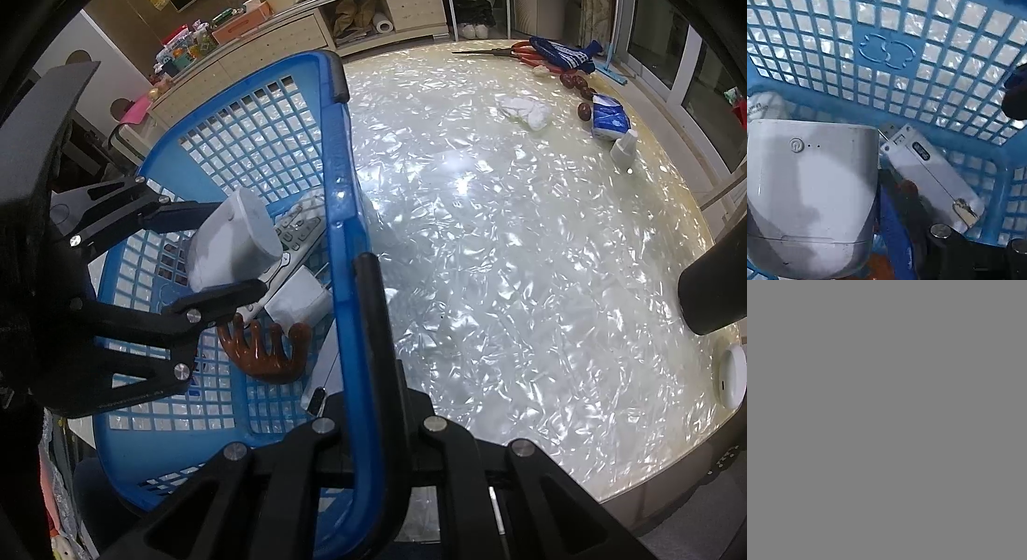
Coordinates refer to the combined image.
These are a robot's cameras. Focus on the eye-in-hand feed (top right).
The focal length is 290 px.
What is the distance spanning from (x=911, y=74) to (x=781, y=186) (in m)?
0.095

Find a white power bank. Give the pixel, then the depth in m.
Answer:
[810, 194], 0.089 m

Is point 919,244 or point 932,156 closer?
point 919,244

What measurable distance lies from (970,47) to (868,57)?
5.7cm

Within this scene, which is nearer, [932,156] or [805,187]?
[805,187]

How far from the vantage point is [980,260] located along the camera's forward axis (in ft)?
0.246

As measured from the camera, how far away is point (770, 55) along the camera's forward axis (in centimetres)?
16.9

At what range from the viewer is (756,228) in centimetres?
8.9

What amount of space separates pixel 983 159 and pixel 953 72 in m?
0.094

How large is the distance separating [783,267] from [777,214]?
19 mm

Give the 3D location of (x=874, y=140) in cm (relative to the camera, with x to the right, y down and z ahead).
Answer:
(-0.4, 0.0, 10.4)

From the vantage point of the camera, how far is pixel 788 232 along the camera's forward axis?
0.087 m

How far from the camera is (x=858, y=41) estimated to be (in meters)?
0.137

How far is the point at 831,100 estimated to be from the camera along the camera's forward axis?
0.202m

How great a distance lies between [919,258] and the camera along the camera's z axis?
2.92 inches

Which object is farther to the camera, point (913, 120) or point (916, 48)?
point (913, 120)

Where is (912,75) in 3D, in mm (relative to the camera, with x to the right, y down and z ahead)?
(14, -34, 153)

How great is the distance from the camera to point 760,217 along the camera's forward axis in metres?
0.088
